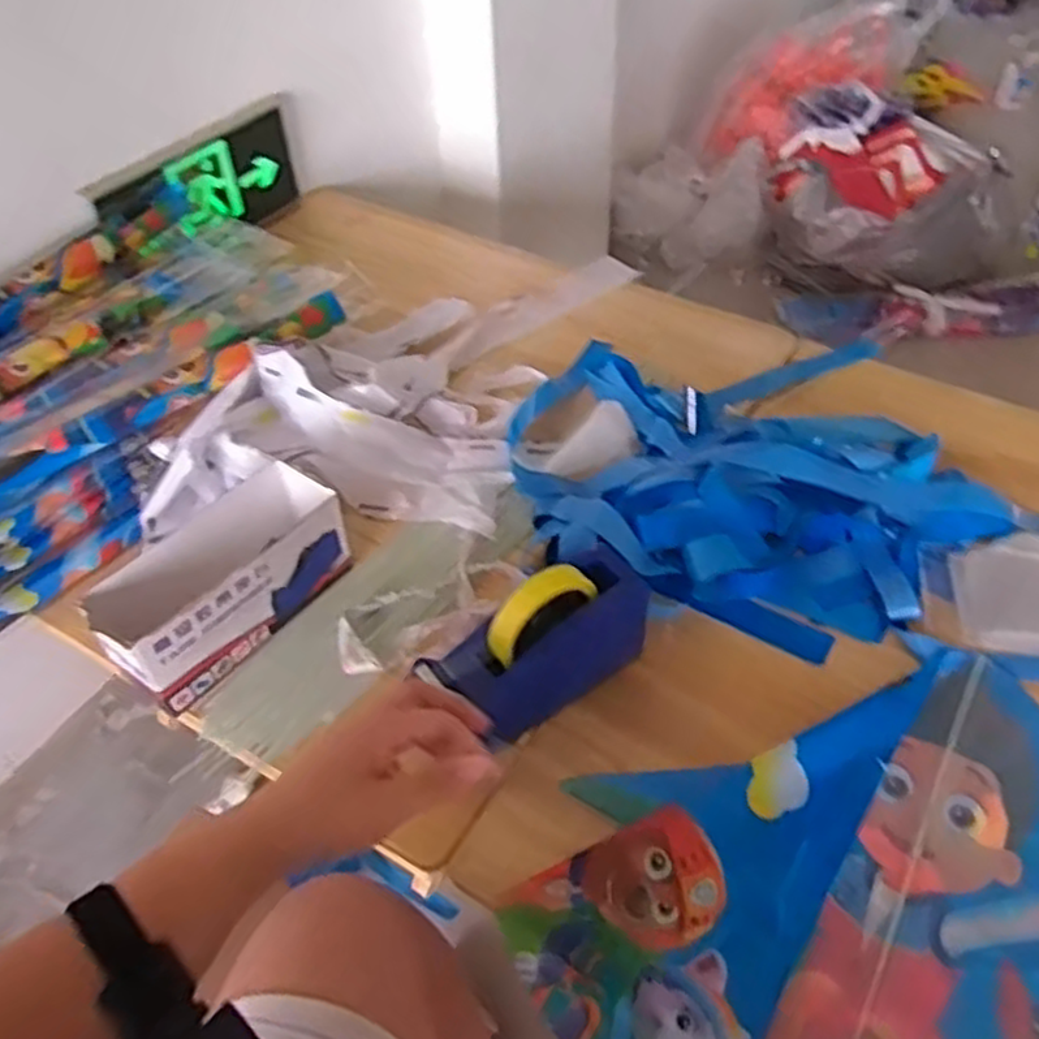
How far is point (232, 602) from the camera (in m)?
0.720
